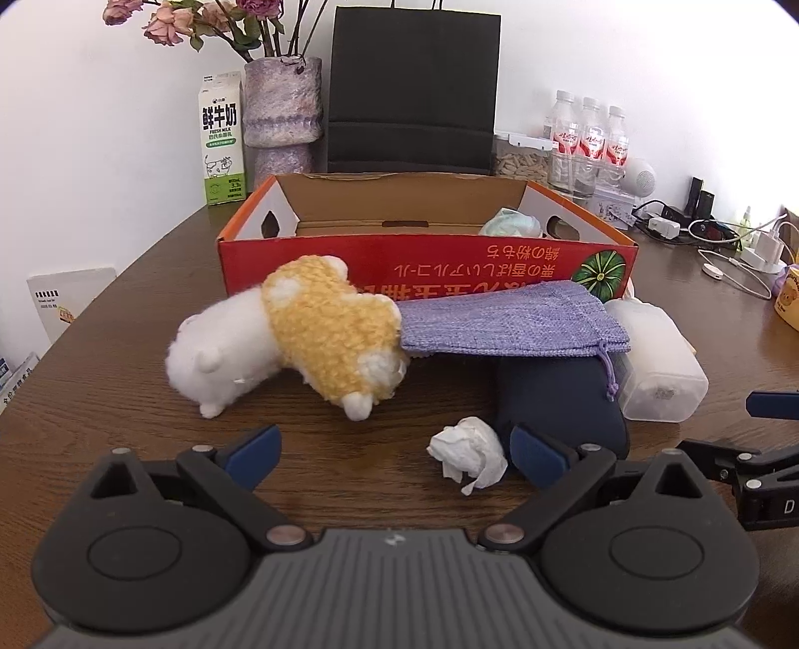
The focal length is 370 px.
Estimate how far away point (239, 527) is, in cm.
6.0
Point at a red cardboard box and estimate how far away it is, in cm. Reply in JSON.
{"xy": [392, 235], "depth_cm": 22.8}
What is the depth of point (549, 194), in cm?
39.3
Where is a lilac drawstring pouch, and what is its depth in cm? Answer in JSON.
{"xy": [548, 318], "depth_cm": 20.8}
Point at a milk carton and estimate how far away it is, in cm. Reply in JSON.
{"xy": [220, 93], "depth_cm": 45.6}
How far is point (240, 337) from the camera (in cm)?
17.9
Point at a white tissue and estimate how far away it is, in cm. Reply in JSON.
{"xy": [470, 447], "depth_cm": 15.4}
